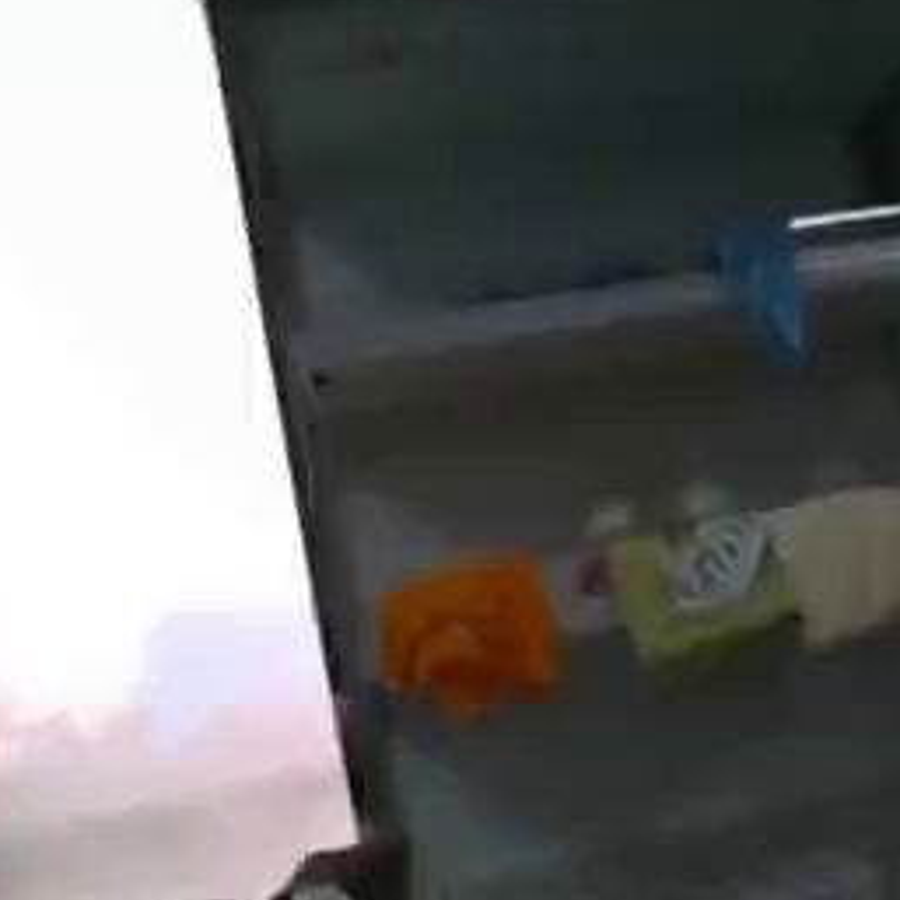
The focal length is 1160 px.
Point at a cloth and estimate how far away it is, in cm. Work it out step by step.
Location: (856, 537)
Edge pixels: (839, 493), (885, 626)
Size in pixels = √((885 − 839)² + (626 − 493)²) = 141 px
Physical size ≈ 15.8 cm
Depth = focal length × physical size / size in pixels = 1160 × 15.8 / 141 = 130.0 cm
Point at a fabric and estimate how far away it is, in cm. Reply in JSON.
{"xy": [677, 628], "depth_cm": 124.7}
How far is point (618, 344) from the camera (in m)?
1.396
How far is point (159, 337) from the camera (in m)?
1.785
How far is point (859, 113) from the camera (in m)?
1.723
